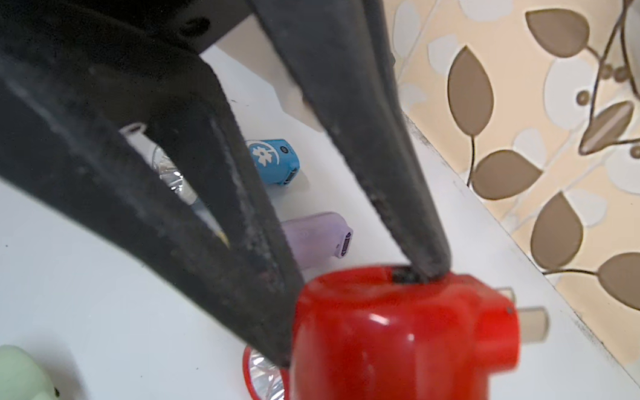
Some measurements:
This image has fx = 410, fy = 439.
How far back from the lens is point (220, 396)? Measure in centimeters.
~25.0 cm.
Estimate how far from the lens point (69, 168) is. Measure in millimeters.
~69 mm.
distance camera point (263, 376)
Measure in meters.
~0.262 m.
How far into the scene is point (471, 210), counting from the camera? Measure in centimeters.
~52.9 cm.
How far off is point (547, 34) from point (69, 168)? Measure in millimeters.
~555 mm.
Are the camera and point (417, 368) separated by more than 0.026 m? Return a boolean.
True
